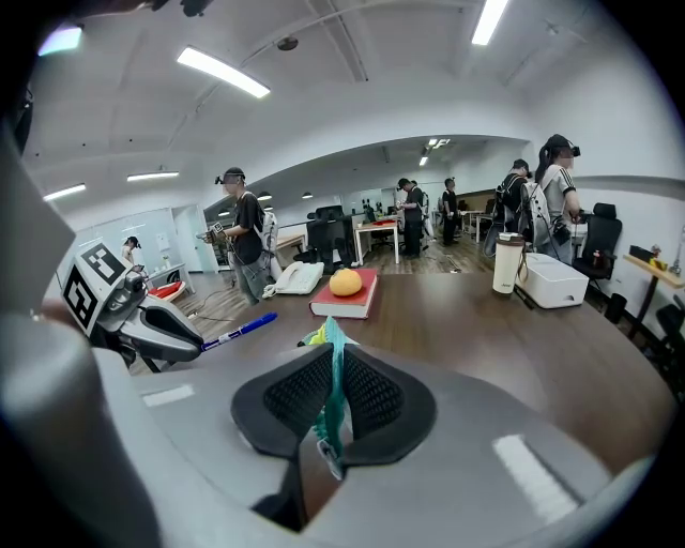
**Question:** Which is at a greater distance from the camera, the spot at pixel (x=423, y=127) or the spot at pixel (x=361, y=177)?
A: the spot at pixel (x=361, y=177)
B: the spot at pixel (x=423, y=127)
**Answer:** A

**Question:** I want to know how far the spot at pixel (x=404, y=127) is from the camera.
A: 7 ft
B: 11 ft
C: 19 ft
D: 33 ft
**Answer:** A

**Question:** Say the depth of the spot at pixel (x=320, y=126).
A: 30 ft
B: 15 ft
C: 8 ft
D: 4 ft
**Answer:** C

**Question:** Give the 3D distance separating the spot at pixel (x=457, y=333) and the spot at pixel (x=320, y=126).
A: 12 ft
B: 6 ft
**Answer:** A

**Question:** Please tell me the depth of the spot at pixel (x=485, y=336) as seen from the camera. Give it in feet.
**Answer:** 1 ft

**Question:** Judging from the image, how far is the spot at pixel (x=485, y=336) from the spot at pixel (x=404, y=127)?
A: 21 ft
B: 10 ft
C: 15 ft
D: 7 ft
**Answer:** B

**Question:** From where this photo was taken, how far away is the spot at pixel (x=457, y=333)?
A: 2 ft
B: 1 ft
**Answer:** B

